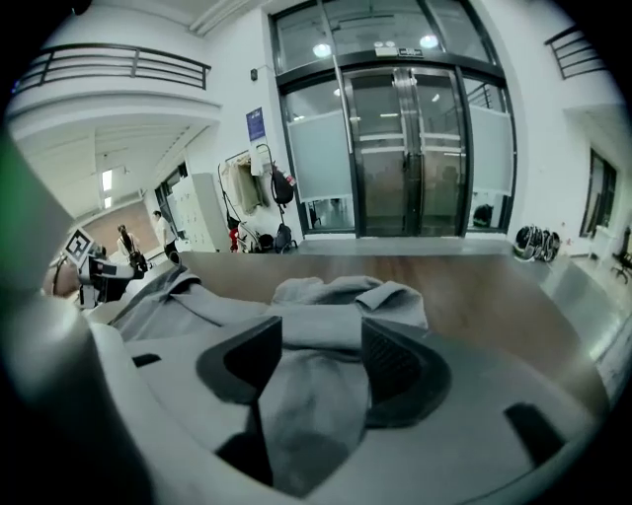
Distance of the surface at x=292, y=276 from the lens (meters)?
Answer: 0.285
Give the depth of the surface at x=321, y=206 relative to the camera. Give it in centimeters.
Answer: 237.2
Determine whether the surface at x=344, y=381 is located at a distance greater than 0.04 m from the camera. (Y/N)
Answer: Y
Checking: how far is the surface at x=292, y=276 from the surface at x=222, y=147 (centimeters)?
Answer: 287.0
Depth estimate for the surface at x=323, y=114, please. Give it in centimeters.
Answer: 168.4
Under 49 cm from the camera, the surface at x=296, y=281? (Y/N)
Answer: Y
